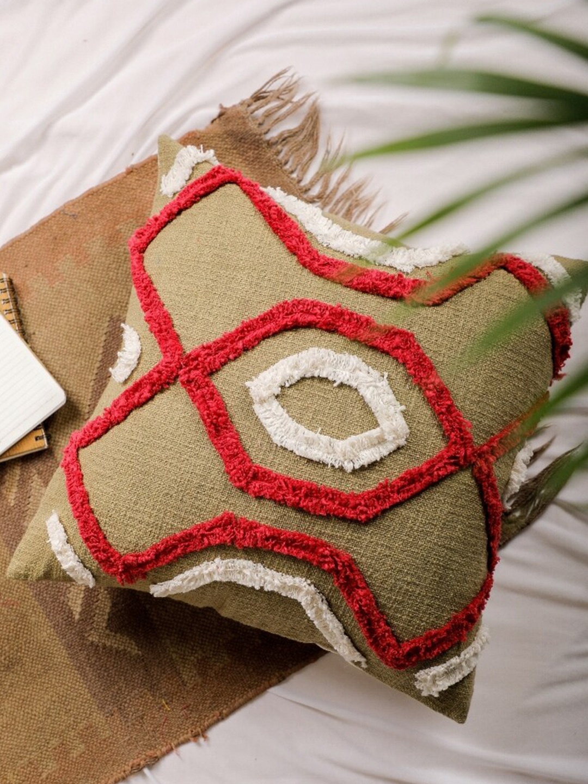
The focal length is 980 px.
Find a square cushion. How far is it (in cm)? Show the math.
Pixel: (302, 432)
Edges: (134, 236), (487, 636)
Span in the image = sqrt((487 - 134)^2 + (636 - 236)^2) = 533 px
Actual span ≈ 48.0 cm
Depth = focal length * actual span / span in the image = 980 * 48.0 / 533 = 88.3 cm
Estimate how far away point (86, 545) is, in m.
0.896
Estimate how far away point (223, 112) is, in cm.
114.4
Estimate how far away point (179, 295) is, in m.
0.917
